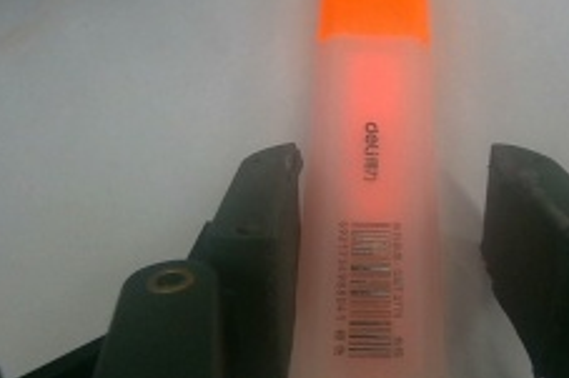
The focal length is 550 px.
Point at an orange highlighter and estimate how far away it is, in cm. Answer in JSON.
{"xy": [369, 334], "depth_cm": 8.5}
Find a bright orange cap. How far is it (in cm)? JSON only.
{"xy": [377, 1], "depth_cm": 11.6}
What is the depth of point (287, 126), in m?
0.119
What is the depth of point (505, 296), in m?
0.095
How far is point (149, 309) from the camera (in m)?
0.062
